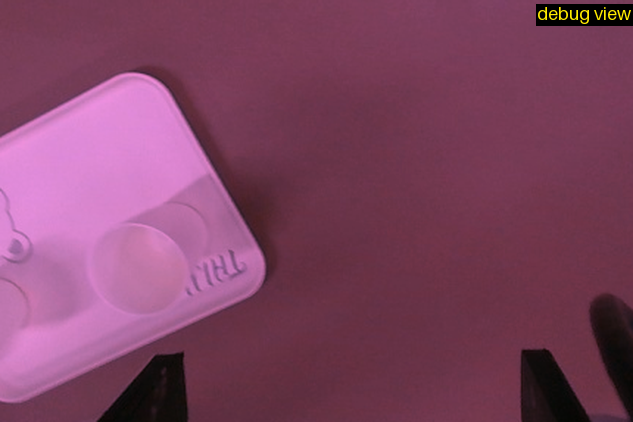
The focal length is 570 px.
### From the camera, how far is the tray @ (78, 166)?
approximately 49.2cm

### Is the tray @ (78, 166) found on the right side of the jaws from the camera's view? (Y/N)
N

